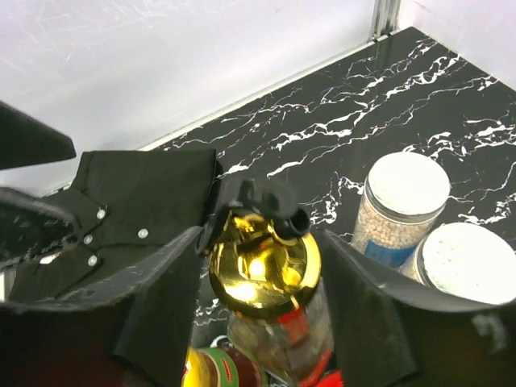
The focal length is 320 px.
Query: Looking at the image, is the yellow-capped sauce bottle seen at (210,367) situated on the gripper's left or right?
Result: left
